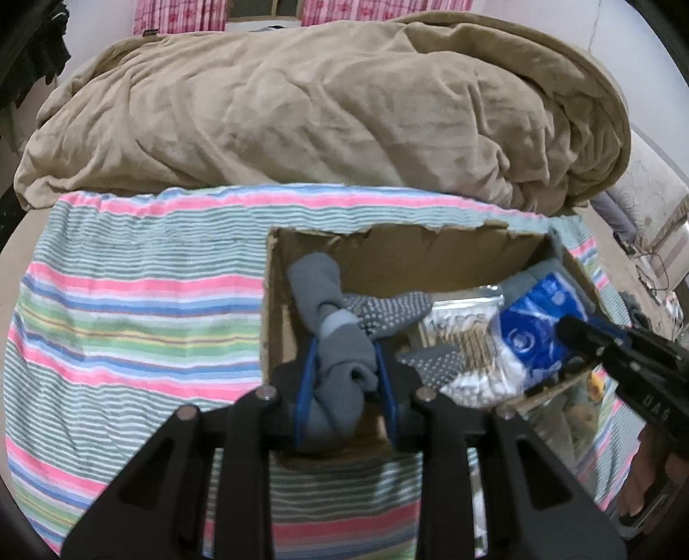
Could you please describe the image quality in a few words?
Fairly well lit, slightly soft and grainy
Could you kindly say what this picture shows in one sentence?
A black gripper reaches over an open cardboard box holding grey rolled fabric and small packets, set on a striped cloth with a heaped beige blanket behind it.
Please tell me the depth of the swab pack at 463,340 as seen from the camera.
Approximately 5.8 inches.
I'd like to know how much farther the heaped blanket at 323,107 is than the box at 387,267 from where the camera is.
Approximately 2.3 inches.
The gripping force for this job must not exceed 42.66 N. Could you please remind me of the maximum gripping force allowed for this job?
The maximum gripping force allowed is 42.66 N.
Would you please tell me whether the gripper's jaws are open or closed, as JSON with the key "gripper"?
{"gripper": "open"}
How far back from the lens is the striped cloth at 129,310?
Approximately 6.2 inches.
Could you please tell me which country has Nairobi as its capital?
Kenya
